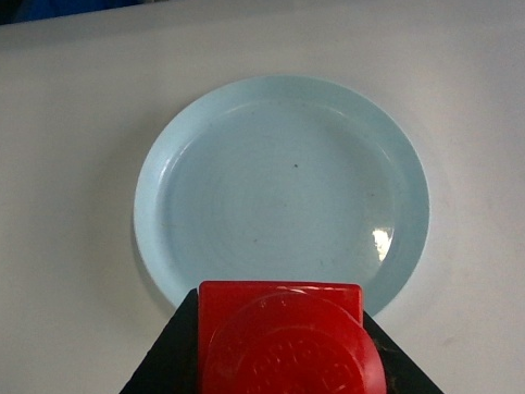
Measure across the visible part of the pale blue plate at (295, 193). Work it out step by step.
True span ≈ 18.5 cm
Opposite edges: (137, 186), (427, 199)
Span in pixels = √((427 - 137)² + (199 - 186)²) = 290 px
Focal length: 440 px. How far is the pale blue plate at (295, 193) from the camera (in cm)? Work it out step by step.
Distance = focal length × true span / span in pixels = 440 × 18.5 / 290 = 28.1 cm
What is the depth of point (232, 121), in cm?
31.5
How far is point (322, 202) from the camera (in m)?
0.28
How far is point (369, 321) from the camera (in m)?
0.08
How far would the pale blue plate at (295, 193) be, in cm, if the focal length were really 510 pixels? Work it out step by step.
Distance = focal length × true span / span in pixels = 510 × 18.5 / 290 = 32.5 cm
